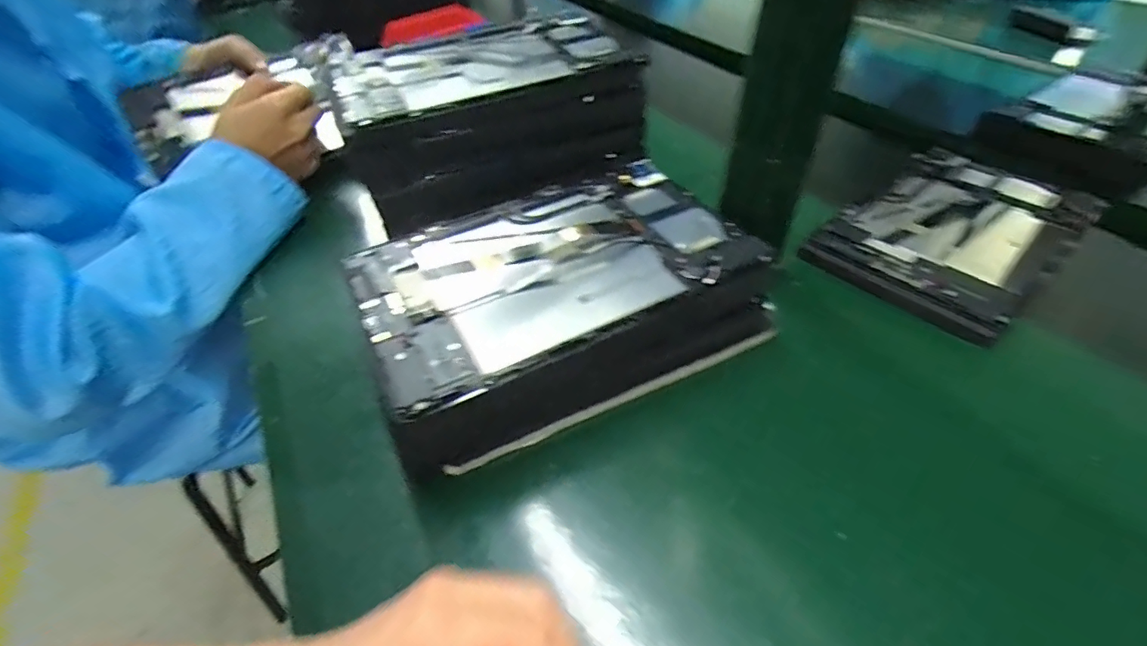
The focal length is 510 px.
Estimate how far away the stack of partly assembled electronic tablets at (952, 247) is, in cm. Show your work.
Endpoints: (799, 257), (1107, 204)
Real size ≈ 27.3 cm
Size in the image = √((1107 − 799)² + (257 − 204)²) = 313 px
Depth = focal length × real size / size in the image = 510 × 27.3 / 313 = 44.5 cm
